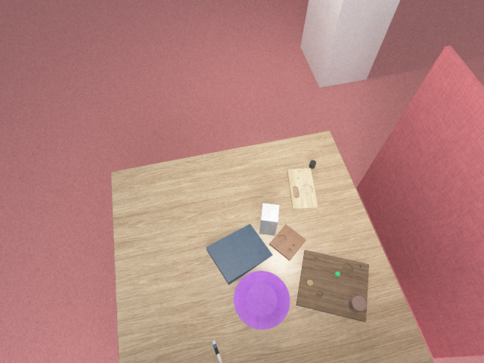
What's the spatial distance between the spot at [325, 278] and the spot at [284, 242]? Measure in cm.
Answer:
17 cm
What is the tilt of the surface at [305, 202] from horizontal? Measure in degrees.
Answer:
0 deg
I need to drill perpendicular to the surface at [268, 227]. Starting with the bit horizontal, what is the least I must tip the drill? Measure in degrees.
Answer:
0 deg
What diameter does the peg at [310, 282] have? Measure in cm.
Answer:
2 cm
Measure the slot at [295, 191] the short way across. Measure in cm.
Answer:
2 cm
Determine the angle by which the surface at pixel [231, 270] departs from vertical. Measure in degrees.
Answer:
77 deg
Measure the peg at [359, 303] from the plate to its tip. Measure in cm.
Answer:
4 cm
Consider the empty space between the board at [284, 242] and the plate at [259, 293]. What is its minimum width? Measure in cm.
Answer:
7 cm
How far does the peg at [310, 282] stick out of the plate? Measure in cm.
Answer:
1 cm
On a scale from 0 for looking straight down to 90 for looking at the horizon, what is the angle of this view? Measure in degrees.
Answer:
29 deg
